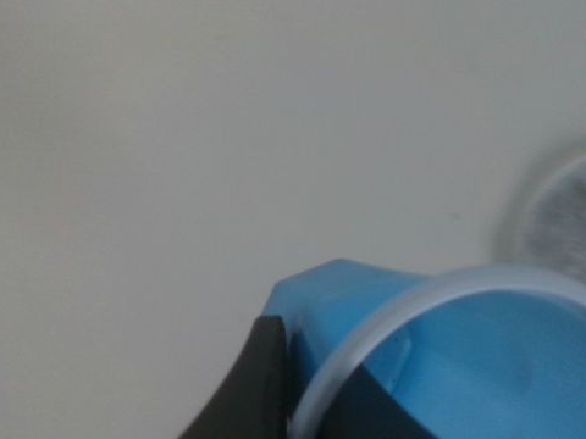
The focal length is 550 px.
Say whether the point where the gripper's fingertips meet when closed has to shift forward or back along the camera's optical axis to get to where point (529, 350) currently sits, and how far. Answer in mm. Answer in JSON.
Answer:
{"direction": "forward", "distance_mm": 64}

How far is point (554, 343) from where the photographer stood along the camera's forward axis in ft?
0.64

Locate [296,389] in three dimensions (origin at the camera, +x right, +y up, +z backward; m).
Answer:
(0.001, -0.031, -0.100)

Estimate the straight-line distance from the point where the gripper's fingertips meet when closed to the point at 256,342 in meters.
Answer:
0.02

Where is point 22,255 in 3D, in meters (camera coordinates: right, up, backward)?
(-0.115, -0.015, -0.235)

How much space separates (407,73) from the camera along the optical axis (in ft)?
0.82

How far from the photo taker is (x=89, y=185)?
23.7 cm

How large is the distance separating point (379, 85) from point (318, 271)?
0.288 ft

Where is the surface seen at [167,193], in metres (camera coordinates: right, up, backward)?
(-0.055, 0.011, -0.241)

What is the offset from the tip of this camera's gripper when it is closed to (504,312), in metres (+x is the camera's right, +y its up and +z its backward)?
(0.073, -0.004, -0.079)

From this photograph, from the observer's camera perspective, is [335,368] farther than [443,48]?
No

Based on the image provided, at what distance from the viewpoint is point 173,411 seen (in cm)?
24.7

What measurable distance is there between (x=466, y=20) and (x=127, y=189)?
16.9 cm

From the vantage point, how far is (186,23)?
0.778 feet

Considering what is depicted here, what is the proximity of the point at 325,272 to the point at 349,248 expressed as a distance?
0.02 meters

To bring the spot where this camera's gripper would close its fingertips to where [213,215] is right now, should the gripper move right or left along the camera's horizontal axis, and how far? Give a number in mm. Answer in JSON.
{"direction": "left", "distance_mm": 37}

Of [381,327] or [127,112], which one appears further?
[127,112]

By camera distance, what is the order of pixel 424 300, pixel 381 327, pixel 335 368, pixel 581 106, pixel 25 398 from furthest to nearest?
pixel 581 106, pixel 25 398, pixel 424 300, pixel 381 327, pixel 335 368

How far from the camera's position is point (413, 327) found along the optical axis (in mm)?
182

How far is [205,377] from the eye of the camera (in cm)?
24.8

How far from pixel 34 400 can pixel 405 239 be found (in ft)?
0.59

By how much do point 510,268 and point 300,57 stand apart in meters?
0.13

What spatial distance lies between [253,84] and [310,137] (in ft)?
0.11

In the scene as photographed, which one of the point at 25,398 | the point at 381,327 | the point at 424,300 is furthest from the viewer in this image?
the point at 25,398

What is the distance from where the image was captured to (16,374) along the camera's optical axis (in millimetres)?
238

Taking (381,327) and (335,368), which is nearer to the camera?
(335,368)

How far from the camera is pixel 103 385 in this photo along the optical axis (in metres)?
0.24
